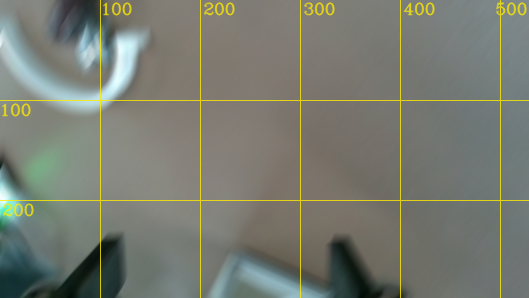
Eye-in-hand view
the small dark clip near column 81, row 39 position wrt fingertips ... 16.1 centimetres left, then 13.3 centimetres up, then 20.6 centimetres forward
